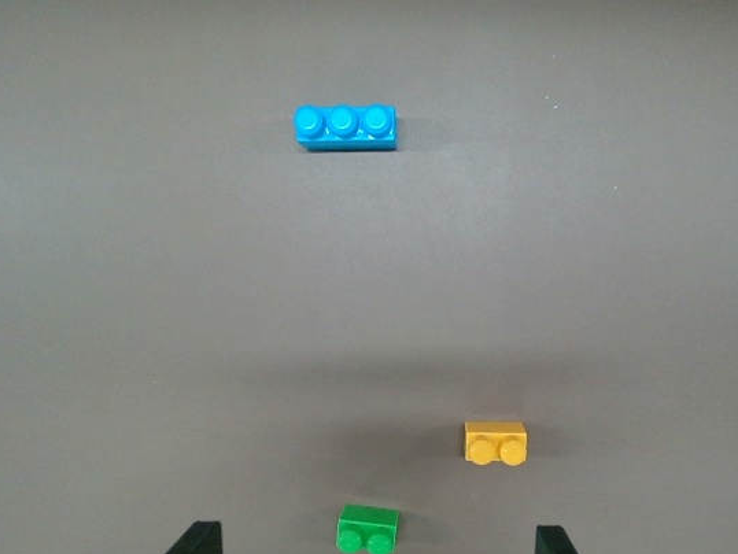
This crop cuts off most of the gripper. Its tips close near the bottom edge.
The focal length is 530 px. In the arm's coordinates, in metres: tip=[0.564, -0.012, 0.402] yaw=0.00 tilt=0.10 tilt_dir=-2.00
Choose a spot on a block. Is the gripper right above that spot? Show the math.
Block: at (342, 126)
Where the gripper would land: (420, 325)
Gap right in the picture ≈ -0.068 m
Gap up in the picture ≈ 0.195 m
Picture right, in the arm's axes = (cos(yaw), sin(yaw)) = (cos(0.00), sin(0.00)) = (1.000, 0.000)
Picture up, in the arm's axes = (-sin(yaw), cos(yaw)) = (0.000, 1.000)
Move = gap right · picture right + gap up · picture up = -0.068 · (1.000, 0.000) + 0.195 · (0.000, 1.000) = (-0.068, 0.195) m
Target = tip + move = (0.564, -0.012) + (-0.068, 0.195) = (0.496, 0.183) m
Length of the move = √((-0.068)² + 0.195²) = 0.207 m
Lined up (within 0.02 m)? 0.207 ≥ 0.02, so no
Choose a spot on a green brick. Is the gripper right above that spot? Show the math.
Green brick: at (365, 527)
Where the gripper would land: (420, 325)
Gap right in the picture ≈ -0.060 m
Gap up in the picture ≈ -0.210 m
Picture right, in the arm's axes = (cos(yaw), sin(yaw)) = (cos(0.00), sin(0.00)) = (1.000, 0.000)
Picture up, in the arm's axes = (-sin(yaw), cos(yaw)) = (0.000, 1.000)
Move = gap right · picture right + gap up · picture up = -0.060 · (1.000, 0.000) + (-0.210) · (0.000, 1.000) = (-0.060, -0.210) m
Target = tip + move = (0.564, -0.012) + (-0.060, -0.210) = (0.504, -0.222) m
Length of the move = √((-0.060)² + (-0.210)²) = 0.218 m
Lined up (within 0.02 m)? 0.218 ≥ 0.02, so no
